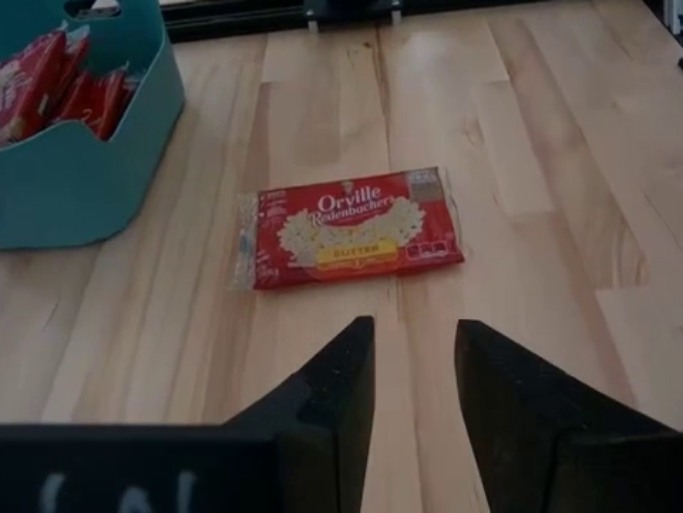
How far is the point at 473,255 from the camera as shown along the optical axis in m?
0.35

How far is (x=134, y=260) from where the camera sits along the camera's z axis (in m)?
0.40

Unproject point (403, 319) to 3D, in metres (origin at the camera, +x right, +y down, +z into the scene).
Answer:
(0.044, 0.045, 0.326)

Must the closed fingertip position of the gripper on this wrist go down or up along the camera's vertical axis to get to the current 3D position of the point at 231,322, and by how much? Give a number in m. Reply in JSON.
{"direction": "down", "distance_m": 0.028}

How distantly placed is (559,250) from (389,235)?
0.13m

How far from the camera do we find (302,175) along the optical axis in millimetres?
433

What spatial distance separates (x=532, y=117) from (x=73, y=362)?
0.45 meters

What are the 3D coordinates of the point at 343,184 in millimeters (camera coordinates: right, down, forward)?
(3, -62, 399)

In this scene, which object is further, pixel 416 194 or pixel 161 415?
pixel 416 194

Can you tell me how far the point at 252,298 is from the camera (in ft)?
1.17

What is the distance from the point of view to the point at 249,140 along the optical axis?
0.47 m

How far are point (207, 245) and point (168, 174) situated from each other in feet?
0.36

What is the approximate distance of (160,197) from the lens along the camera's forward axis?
442mm

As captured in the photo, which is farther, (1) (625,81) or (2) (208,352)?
(1) (625,81)

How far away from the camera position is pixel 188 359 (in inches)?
13.03

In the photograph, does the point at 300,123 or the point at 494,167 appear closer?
the point at 494,167

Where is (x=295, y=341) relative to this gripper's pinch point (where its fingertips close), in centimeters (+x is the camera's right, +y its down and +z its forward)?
(-5.1, 4.0, 22.0)

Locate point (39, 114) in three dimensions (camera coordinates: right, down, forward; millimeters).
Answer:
(-239, -112, 385)

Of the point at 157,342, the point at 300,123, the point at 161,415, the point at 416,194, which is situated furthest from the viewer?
the point at 300,123

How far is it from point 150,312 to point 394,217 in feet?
0.66

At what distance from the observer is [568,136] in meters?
0.42

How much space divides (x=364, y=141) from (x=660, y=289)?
28.3 cm

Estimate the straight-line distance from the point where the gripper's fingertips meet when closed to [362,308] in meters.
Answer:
0.23

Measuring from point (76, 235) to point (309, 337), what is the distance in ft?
0.74

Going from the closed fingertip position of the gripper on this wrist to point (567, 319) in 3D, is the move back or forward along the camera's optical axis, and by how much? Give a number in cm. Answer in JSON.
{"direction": "forward", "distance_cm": 19.9}

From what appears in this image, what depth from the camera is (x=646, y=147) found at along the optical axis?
394 millimetres

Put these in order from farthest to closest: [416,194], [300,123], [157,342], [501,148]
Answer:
[300,123]
[501,148]
[416,194]
[157,342]
